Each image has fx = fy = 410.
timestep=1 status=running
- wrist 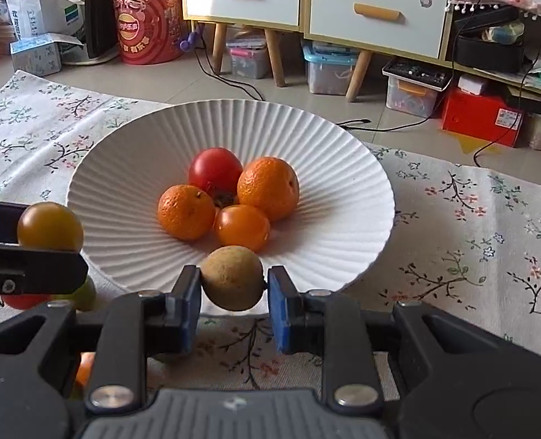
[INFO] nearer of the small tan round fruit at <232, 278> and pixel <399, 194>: small tan round fruit at <232, 278>
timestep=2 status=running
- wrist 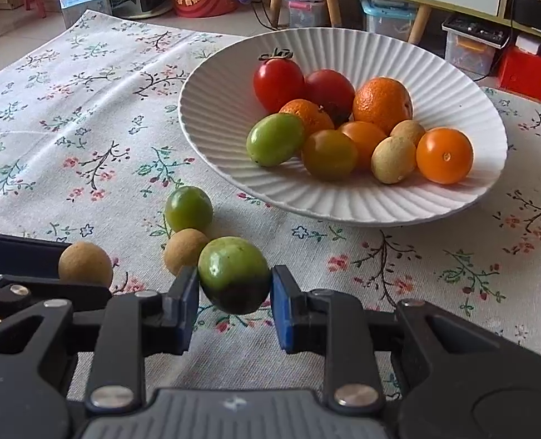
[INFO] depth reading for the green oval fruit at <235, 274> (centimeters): 13.6
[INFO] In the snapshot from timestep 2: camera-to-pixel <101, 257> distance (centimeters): 16.7
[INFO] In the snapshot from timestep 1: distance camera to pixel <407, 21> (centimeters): 92.0
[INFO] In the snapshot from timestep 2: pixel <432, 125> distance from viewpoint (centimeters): 26.4
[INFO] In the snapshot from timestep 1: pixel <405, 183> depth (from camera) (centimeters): 32.5
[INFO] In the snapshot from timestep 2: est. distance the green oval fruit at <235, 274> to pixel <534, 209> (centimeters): 20.6
